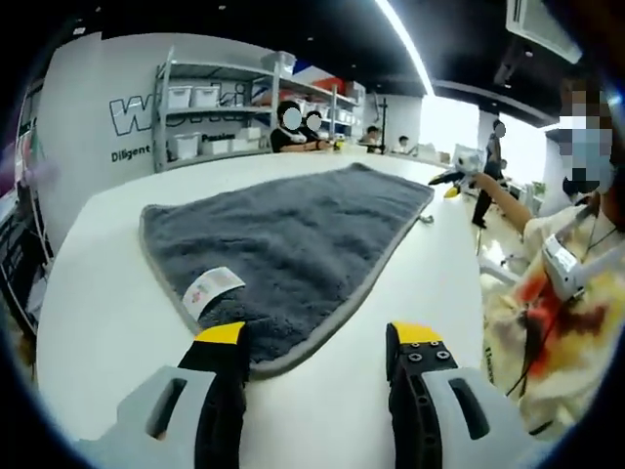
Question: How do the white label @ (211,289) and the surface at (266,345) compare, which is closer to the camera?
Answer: The closer one is the surface at (266,345).

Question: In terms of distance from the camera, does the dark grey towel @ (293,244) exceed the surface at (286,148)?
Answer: no

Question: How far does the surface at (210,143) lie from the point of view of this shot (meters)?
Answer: 2.026 m from the camera.

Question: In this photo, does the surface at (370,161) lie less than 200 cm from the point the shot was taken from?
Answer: yes

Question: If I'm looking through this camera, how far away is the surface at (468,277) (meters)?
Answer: The depth is 0.182 m.

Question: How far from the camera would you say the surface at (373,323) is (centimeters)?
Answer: Looks like 13.6 cm.

